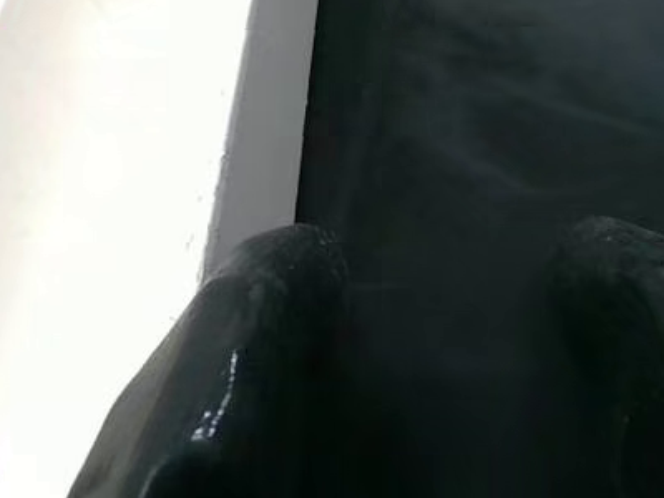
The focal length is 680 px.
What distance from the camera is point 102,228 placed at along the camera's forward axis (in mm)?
144

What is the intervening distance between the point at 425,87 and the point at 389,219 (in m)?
0.033

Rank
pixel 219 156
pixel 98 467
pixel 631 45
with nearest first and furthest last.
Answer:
pixel 98 467 < pixel 219 156 < pixel 631 45

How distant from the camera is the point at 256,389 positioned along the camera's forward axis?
2.48 inches

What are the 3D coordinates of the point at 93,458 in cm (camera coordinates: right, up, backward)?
(-2.1, -1.9, -6.4)

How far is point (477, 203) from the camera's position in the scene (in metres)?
0.120

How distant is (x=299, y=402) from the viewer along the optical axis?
77 millimetres

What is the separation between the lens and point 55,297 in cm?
13.8

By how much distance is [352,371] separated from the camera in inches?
4.19

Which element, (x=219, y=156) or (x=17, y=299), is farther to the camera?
(x=17, y=299)

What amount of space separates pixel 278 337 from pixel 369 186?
60 mm

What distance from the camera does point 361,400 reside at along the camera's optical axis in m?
0.104

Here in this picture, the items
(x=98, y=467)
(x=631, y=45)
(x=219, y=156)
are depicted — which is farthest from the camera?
(x=631, y=45)

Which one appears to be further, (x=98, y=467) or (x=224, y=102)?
(x=224, y=102)

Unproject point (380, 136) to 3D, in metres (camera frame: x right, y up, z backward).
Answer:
(0.010, 0.022, -0.130)

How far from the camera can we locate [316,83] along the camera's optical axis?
0.464 feet

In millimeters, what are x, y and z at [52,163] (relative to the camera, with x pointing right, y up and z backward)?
(-61, 19, -151)

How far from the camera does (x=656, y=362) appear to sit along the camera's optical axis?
0.066 meters

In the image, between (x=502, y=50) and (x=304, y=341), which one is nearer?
(x=304, y=341)

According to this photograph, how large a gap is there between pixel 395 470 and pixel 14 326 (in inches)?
3.20

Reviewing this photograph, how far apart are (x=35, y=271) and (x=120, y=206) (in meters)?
0.021

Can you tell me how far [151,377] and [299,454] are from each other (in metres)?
0.023

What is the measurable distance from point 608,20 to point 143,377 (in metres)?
0.123
